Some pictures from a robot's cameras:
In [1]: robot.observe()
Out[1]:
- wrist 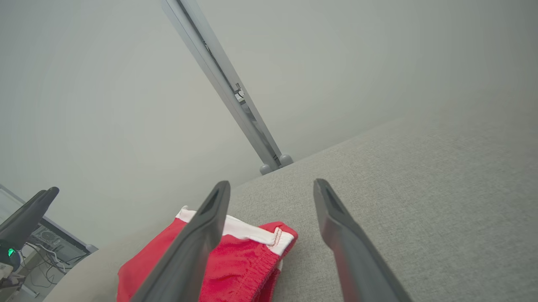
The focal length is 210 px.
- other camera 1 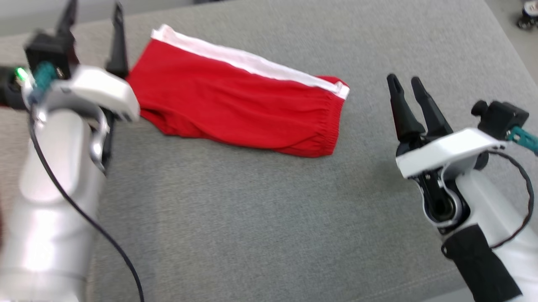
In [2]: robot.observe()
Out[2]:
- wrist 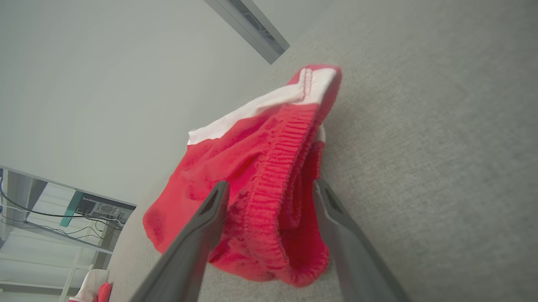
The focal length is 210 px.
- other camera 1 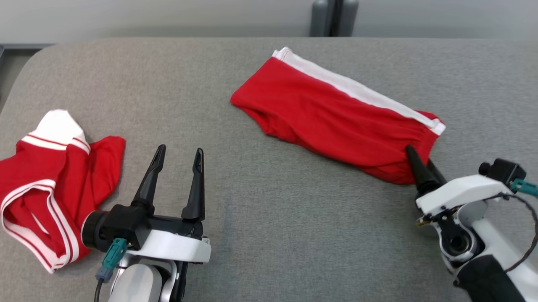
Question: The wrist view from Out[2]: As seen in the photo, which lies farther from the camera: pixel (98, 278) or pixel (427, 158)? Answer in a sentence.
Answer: Of the two, pixel (98, 278) and pixel (427, 158), the farther is pixel (98, 278).

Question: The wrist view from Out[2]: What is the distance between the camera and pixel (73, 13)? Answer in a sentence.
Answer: The distance between the lens and pixel (73, 13) is 42.7 cm.

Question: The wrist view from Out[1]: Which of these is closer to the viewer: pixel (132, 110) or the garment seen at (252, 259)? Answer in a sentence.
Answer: Weighing pixel (132, 110) against the garment seen at (252, 259) for camera distance, the nearer is the garment seen at (252, 259).

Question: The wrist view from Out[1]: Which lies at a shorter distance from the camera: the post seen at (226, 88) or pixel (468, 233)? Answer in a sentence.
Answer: Of the post seen at (226, 88) and pixel (468, 233), nearest the camera position is pixel (468, 233).

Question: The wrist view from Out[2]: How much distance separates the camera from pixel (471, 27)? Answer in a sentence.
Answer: Pixel (471, 27) appears at a camera distance of 10.4 cm.

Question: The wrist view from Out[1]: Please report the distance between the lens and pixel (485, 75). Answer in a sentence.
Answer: Pixel (485, 75) appears at a camera distance of 51.0 cm.

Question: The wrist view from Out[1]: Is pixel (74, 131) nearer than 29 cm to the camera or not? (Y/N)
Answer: N

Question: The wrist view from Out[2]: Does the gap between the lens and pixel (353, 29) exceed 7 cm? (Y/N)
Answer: Y

